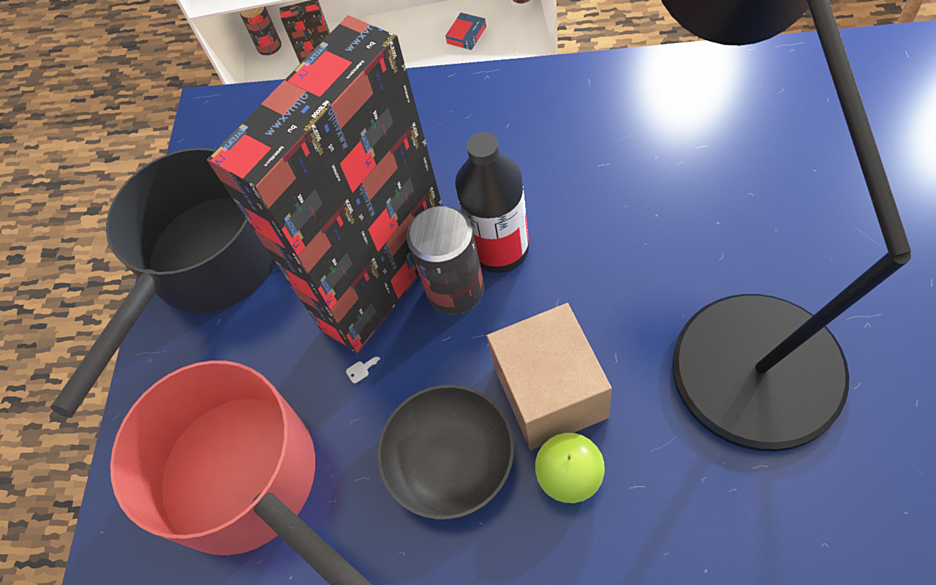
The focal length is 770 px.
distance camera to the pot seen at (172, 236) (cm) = 95.4
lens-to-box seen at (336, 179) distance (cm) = 66.4
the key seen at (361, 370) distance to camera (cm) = 83.4
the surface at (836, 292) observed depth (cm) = 81.3
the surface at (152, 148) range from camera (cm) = 192.6
